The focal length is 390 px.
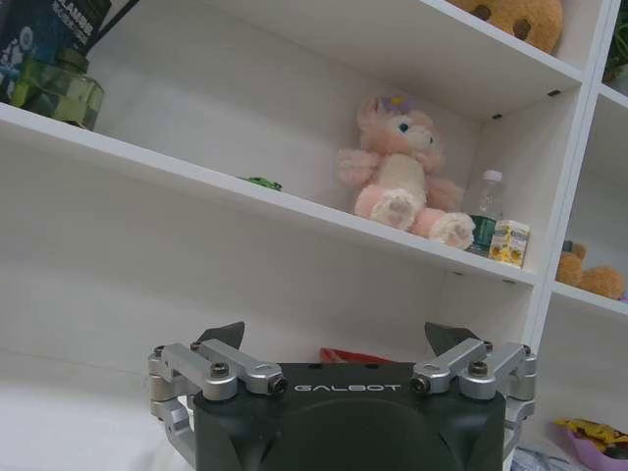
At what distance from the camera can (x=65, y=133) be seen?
429 mm

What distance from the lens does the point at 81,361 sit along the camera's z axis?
65.4 cm

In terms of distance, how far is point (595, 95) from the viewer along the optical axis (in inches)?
25.29

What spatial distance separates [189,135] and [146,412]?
458 mm

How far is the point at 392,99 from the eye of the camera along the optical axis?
717mm

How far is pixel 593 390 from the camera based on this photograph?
0.970 metres

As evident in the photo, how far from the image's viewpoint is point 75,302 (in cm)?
64.8

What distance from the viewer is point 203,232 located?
703 mm

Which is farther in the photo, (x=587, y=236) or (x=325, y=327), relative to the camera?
(x=587, y=236)

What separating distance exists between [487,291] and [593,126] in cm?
39.0

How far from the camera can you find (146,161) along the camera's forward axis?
45.3 cm

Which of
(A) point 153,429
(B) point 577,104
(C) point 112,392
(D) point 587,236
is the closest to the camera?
(A) point 153,429

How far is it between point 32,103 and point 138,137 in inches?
6.56

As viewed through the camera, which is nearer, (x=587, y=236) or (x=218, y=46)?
(x=218, y=46)

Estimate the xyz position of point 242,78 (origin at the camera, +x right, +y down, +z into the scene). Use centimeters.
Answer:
(-13.4, -30.4, 71.8)

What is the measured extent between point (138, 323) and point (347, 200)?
44.9 cm

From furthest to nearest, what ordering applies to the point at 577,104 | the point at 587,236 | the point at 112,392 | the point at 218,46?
1. the point at 587,236
2. the point at 218,46
3. the point at 577,104
4. the point at 112,392

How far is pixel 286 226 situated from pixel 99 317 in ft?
1.185

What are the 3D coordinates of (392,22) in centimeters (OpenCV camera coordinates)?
(12.3, -34.6, 60.8)

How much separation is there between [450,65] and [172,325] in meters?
0.678

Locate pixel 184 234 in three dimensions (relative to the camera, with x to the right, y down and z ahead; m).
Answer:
(-0.233, -0.013, 0.694)

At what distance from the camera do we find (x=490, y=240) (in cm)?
68.5
